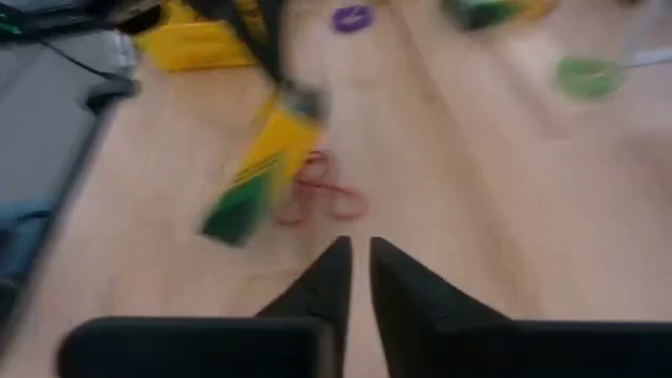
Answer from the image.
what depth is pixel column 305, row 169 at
28.2 cm
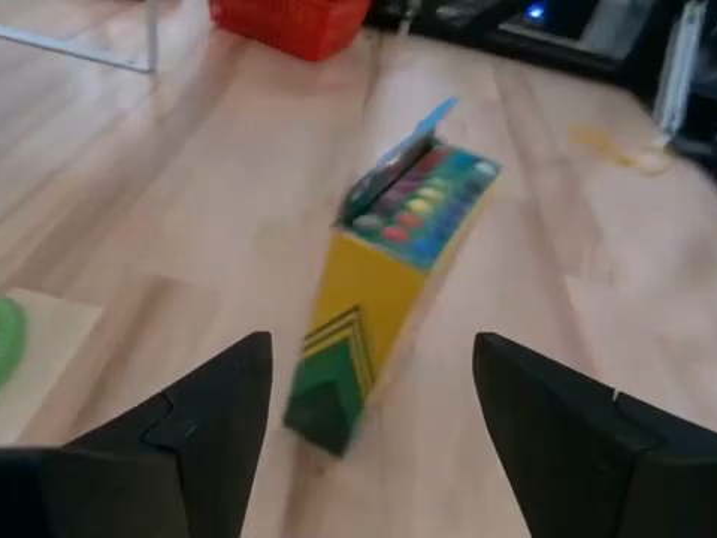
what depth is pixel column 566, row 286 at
29.4 cm
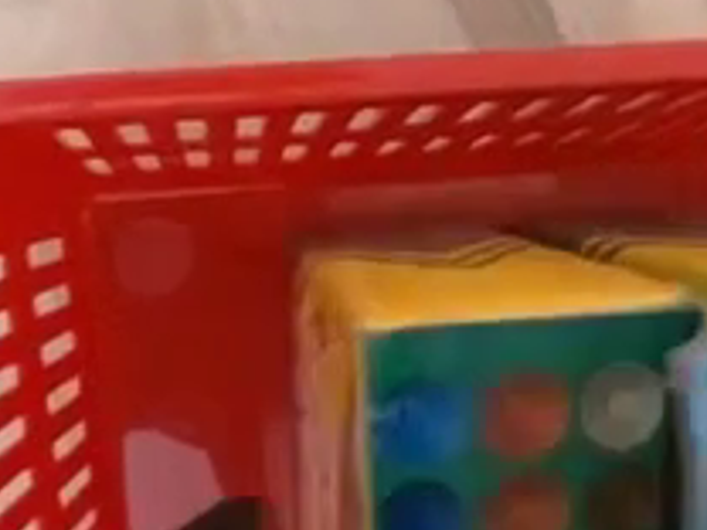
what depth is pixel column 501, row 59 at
12.1 cm
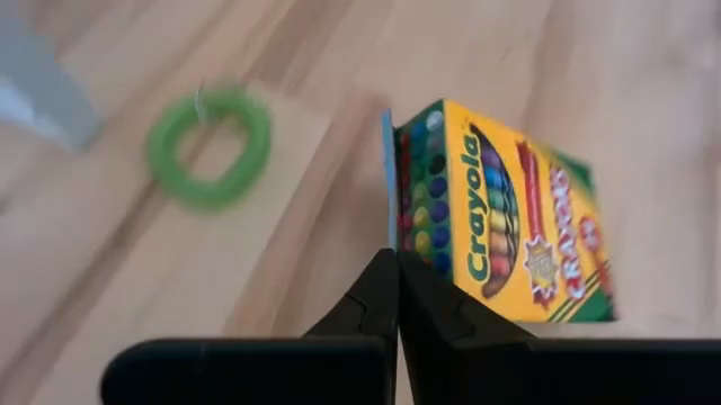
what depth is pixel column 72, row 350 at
12.4 cm
